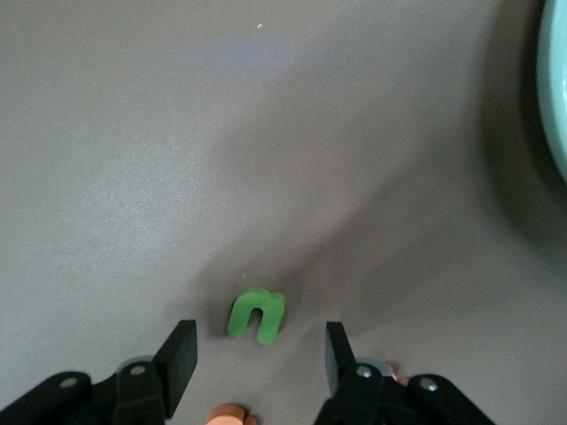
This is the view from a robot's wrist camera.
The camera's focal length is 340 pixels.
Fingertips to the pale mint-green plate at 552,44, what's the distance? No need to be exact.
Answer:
16 cm.
